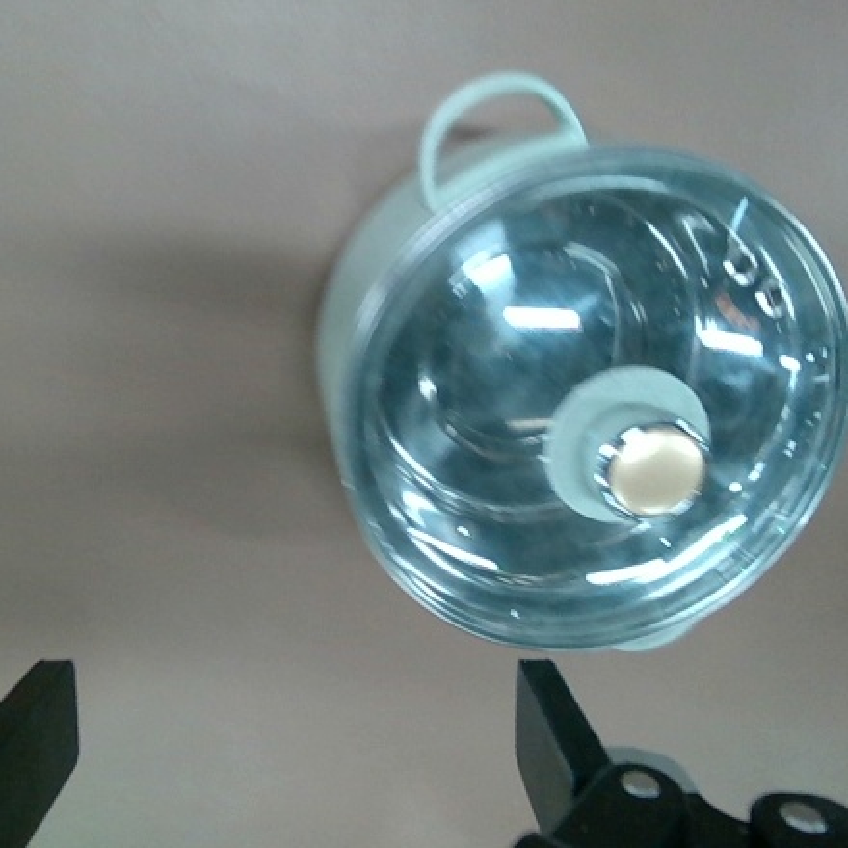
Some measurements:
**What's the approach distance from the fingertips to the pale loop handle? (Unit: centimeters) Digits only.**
15.5

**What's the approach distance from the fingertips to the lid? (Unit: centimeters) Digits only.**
14.8

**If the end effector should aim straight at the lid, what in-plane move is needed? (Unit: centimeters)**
right by 11.4 and up by 4.9

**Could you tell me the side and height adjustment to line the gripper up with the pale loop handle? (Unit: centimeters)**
right by 7.2 and up by 17.5

